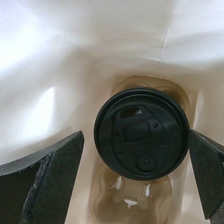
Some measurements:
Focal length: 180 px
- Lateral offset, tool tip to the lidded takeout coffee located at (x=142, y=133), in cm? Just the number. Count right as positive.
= 0.5
